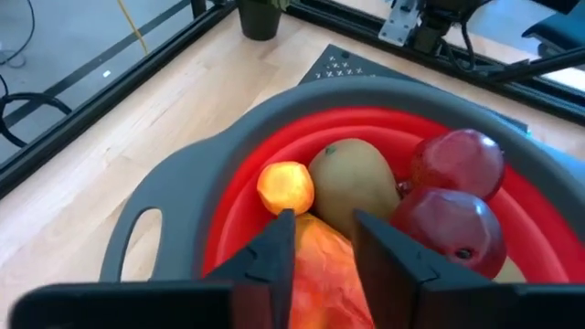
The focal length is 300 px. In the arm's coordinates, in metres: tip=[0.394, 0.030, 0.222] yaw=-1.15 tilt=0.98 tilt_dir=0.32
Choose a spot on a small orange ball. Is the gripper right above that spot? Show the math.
Small orange ball: at (285, 186)
Spot straight below the gripper: (305, 252)
Error right in the image ≈ -0.011 m
Error up in the image ≈ 0.026 m
Image right, in the arm's axes = (cos(yaw), sin(yaw)) = (cos(-1.15), sin(-1.15)) = (0.408, -0.913)
Image up, in the arm's axes = (-sin(yaw), cos(yaw)) = (0.913, 0.408)
Move = error right * image right + error up * image up = -0.011 * (0.408, -0.913) + 0.026 * (0.913, 0.408) = (0.019, 0.021) m
Target = tip + move = (0.394, 0.030) + (0.019, 0.021) = (0.413, 0.051) m
Length of the move = sqrt(0.019^2 + 0.021^2) = 0.028 m
Lined up (within 0.02 m)? 0.028 >= 0.02, so no
